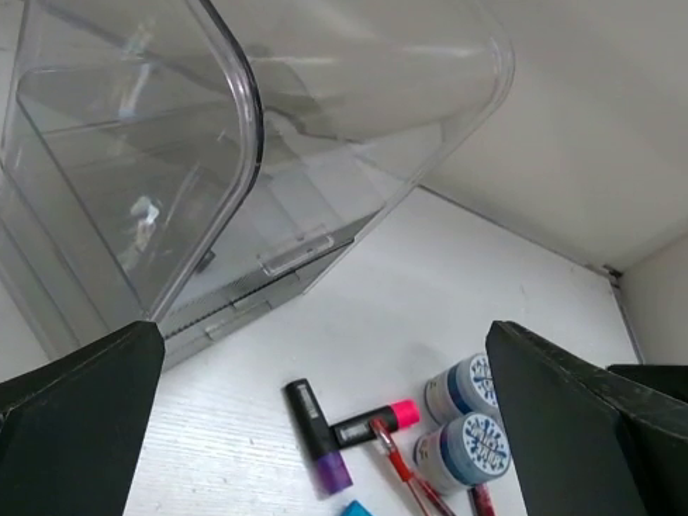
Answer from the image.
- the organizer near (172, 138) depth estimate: 23.5 centimeters.
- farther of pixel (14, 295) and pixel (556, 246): Pixel (556, 246).
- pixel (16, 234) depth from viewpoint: 37.5 centimeters.
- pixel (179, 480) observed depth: 41.5 centimeters.
